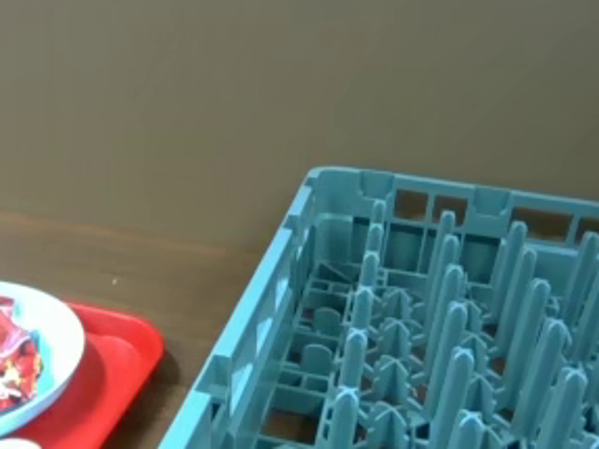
From where the camera stands, is the point at (420, 203) or the point at (368, 412) closer? Answer in a sentence. Out of the point at (420, 203) and the point at (368, 412), closest to the camera is the point at (368, 412).
Give me the range from the camera to the point at (466, 264). Answer in a sentence. From the lens, the point at (466, 264) is about 58.7 cm away.
Depth ordering question: the point at (579, 372) in front of the point at (111, 322) relative to the camera? Yes.
